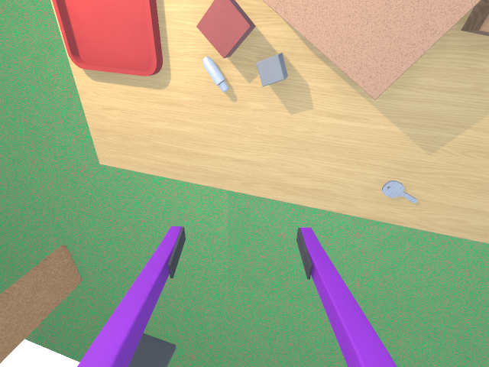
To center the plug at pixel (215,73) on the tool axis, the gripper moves 40 millimeters to the left and 78 millimeters up.
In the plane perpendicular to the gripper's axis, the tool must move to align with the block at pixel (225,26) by 21 millimeters to the left and 134 millimeters up.
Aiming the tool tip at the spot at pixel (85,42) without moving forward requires 252 millimeters to the left and 120 millimeters up.
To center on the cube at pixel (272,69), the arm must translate right.
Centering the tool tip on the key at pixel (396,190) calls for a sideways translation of 232 millimeters to the right.
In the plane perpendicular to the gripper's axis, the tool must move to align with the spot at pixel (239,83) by 6 millimeters to the left and 65 millimeters up.
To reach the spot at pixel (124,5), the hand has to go left.
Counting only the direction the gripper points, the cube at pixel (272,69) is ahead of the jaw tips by 220 millimeters.
